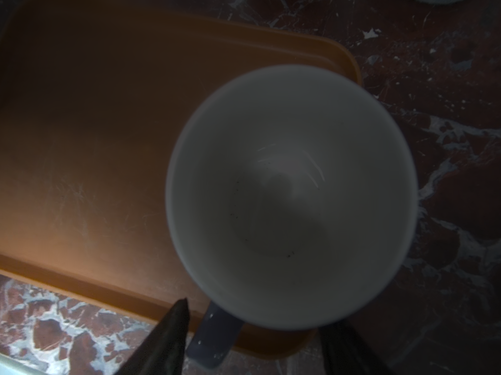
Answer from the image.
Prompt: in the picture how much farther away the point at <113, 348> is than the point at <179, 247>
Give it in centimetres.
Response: 7.8 centimeters more distance.

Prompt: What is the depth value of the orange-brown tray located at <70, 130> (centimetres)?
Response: Estimated at 18.0 centimeters.

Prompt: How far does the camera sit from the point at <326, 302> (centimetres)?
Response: Maybe 7.5 centimeters.

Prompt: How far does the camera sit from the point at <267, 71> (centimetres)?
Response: Maybe 7.8 centimeters.

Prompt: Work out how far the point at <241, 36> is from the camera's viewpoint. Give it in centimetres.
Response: The depth is 18.1 centimeters.

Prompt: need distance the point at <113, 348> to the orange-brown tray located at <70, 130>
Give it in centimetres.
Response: 16.6 centimeters or so.

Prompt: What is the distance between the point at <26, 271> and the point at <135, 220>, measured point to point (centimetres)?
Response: Somewhere around 8.5 centimeters.

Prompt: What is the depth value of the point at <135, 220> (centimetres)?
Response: 16.4 centimeters or so.

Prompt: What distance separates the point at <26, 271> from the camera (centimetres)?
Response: Approximately 15.7 centimeters.

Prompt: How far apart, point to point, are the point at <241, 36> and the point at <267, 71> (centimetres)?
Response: approx 13.2 centimeters

